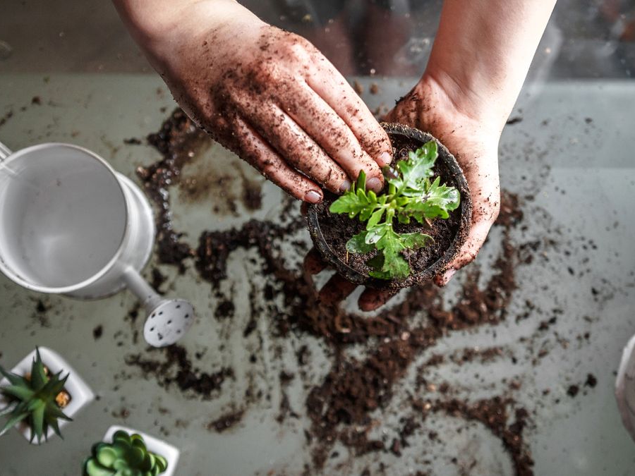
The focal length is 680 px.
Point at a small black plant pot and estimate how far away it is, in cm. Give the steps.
Location: (418, 258)
Opposite edges: (327, 261), (464, 179)
Size in the image = √((464 − 327)² + (261 − 179)²) = 160 px
Actual size ≈ 8.3 cm
Distance = focal length × actual size ÷ size in the image = 680 × 8.3 ÷ 160 = 35.3 cm
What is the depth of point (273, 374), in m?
0.460
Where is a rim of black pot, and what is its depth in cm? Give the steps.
Location: (437, 264)
Opposite edges: (341, 274), (462, 169)
Size in the image = √((462 − 341)² + (274 − 169)²) = 160 px
Actual size ≈ 8.1 cm
Distance = focal length × actual size ÷ size in the image = 680 × 8.1 ÷ 160 = 34.4 cm
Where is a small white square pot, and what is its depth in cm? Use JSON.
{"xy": [53, 367], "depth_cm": 43.1}
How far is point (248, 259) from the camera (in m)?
0.473
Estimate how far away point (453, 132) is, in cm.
38.5
